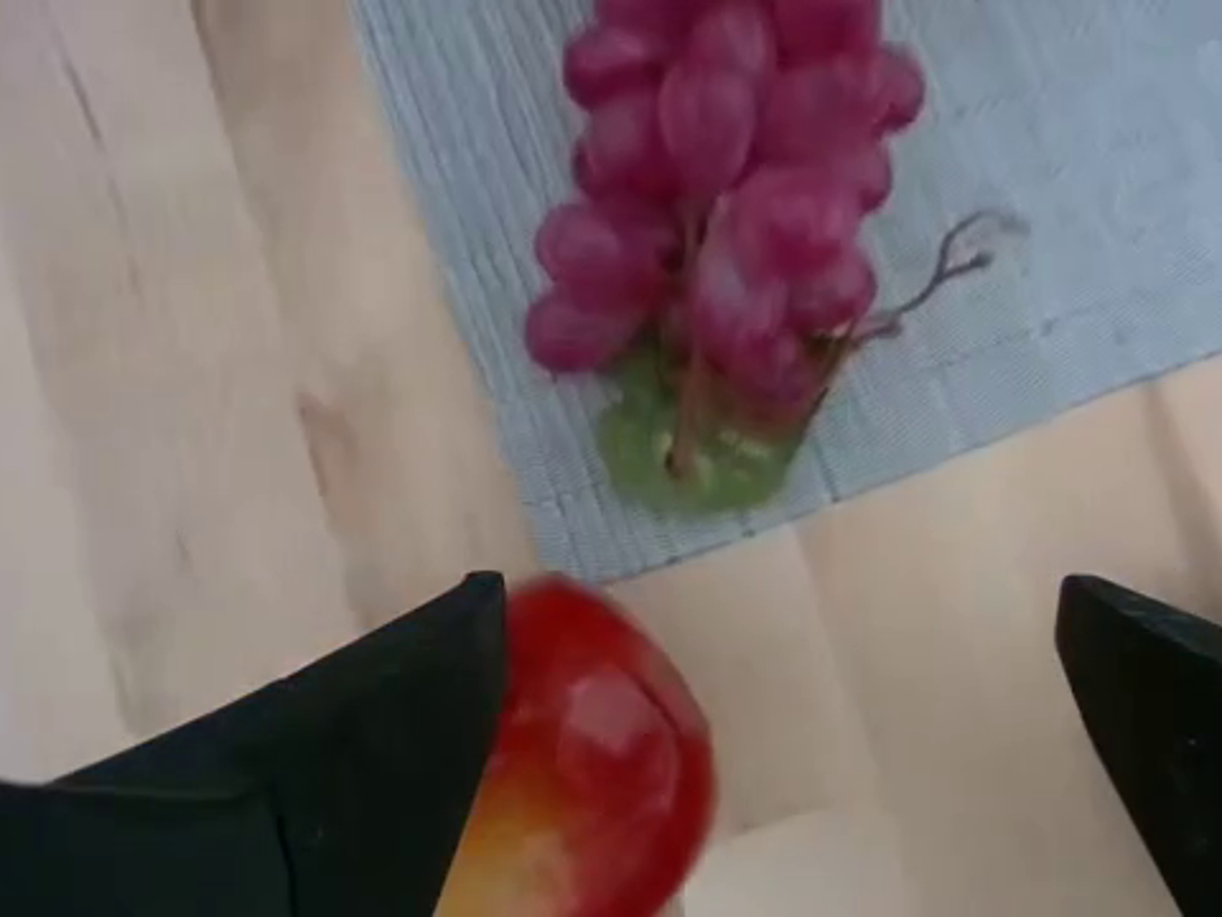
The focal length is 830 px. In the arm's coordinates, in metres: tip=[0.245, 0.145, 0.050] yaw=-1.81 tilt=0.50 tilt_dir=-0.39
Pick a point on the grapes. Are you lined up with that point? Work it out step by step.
Grapes: at (726, 189)
Going straight down, the gripper lands at: (744, 592)
Error right in the picture ≈ -0.007 m
Error up in the picture ≈ 0.068 m
Picture right, in the arm's axes = (cos(yaw), sin(yaw)) = (cos(-1.81), sin(-1.81)) = (-0.237, -0.972)
Picture up, in the arm's axes = (-sin(yaw), cos(yaw)) = (0.972, -0.237)
Move = error right × picture right + error up × picture up = -0.007 × (-0.237, -0.972) + 0.068 × (0.972, -0.237) = (0.068, -0.009) m
Target = tip + move = (0.245, 0.145) + (0.068, -0.009) = (0.313, 0.136) m
Distance to move = √(0.068² + (-0.009)²) = 0.069 m
Lined up (within 0.02 m)? 0.069 ≥ 0.02, so no
